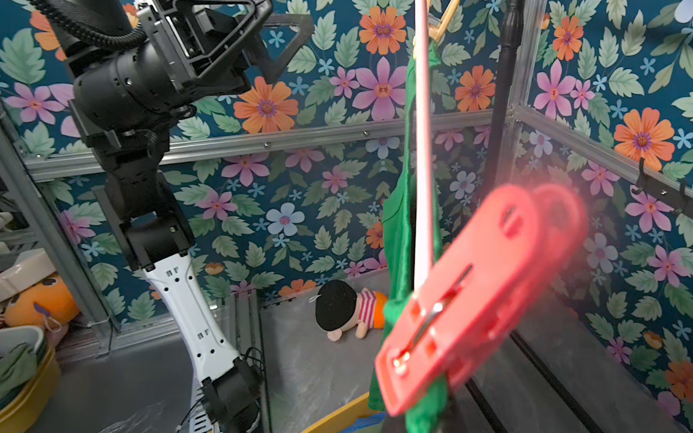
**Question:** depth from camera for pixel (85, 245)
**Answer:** Its depth is about 32.3 inches.

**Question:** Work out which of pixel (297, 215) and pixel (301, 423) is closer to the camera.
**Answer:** Pixel (301, 423) is closest.

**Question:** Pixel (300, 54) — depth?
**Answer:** Pixel (300, 54) sits about 28.2 inches away.

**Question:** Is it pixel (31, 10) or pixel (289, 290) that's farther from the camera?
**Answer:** Pixel (289, 290) is more distant.

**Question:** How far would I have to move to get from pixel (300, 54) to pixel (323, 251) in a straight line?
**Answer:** About 19.0 inches, straight-line.

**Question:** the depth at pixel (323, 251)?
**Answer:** Its depth is about 39.2 inches.

